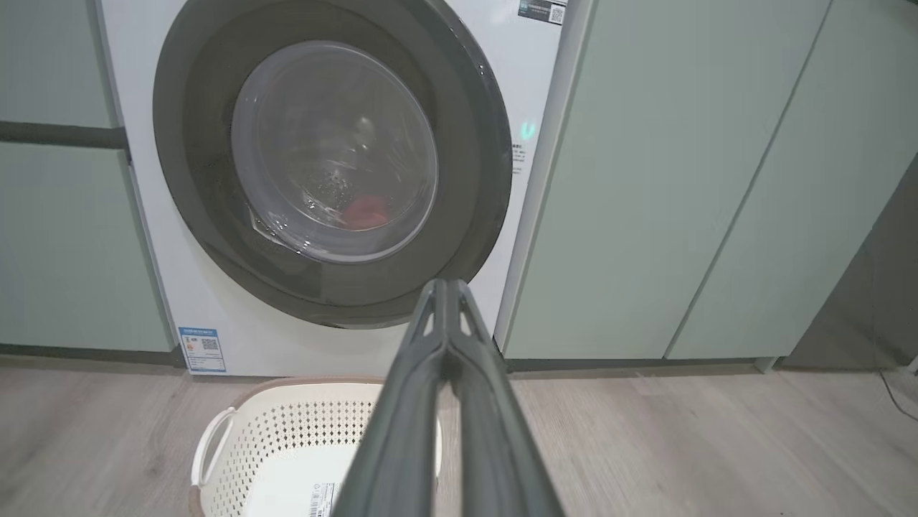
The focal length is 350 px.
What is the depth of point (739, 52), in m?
0.560
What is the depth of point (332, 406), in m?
0.611
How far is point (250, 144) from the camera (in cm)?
53.8
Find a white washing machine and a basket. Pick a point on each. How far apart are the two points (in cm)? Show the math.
White washing machine: at (333, 117), depth ≈ 54.5 cm
Basket: at (278, 442), depth ≈ 59.8 cm
Offset in the image plane ≈ 55.1 cm
Depth offset = 59.8 - 54.5 = 5.3 cm
Total distance = √(offset in the image plane² + depth offset²) = √(55.1² + 5.3²) = 55.4 cm
